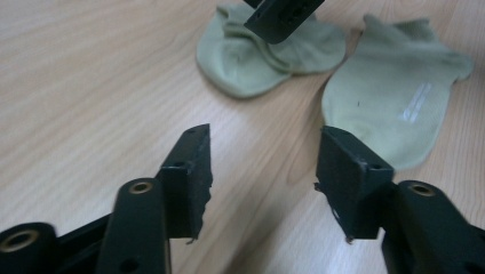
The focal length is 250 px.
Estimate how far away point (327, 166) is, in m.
0.09
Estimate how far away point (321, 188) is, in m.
0.10
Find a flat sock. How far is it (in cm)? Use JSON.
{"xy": [394, 109], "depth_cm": 17.1}
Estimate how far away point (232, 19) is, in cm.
19.1
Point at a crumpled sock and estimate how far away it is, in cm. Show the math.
Pixel: (252, 58)
Edge pixels: (199, 42), (333, 67)
Span in the image = √((333 - 199)² + (67 - 42)²) = 136 px
True span ≈ 10.6 cm
Distance from the camera = focal length · true span / span in the image = 250 · 10.6 / 136 = 19.5 cm
